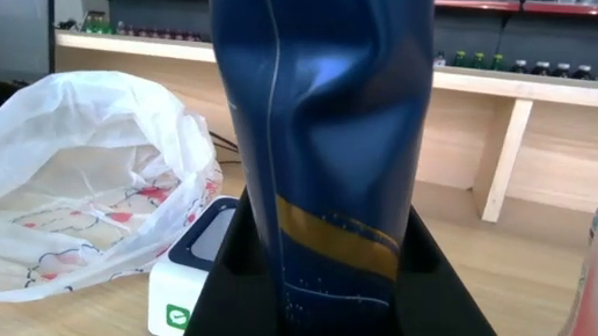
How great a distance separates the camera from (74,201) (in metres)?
0.452

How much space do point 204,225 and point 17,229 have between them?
0.750 feet

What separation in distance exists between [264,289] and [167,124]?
1.455 ft

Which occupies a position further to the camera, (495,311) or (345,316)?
(495,311)

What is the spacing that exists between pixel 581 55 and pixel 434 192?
1.745 metres

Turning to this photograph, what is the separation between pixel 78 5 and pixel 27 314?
8.569 ft

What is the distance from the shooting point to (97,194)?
1.563 ft

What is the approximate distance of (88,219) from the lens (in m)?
0.415

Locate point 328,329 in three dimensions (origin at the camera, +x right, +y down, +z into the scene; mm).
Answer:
(5, 30, 69)

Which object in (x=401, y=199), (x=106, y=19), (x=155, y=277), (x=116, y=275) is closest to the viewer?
(x=401, y=199)

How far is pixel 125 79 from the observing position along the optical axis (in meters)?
0.485

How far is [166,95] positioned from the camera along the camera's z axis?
0.468 metres

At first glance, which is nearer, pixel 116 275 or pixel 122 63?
pixel 116 275

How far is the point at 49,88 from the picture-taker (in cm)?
47.1

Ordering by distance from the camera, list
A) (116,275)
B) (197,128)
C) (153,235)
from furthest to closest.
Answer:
(197,128), (153,235), (116,275)

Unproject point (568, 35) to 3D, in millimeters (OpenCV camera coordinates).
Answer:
(1234, -608, 1772)

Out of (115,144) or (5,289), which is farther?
(115,144)

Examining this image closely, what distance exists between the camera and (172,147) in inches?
19.27

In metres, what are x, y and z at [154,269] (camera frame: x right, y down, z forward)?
(-0.097, 0.068, 0.251)

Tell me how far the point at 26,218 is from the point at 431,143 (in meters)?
0.534

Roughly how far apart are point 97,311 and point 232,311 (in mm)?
275

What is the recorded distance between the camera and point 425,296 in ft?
0.243

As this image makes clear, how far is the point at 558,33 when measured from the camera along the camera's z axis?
1.782 meters
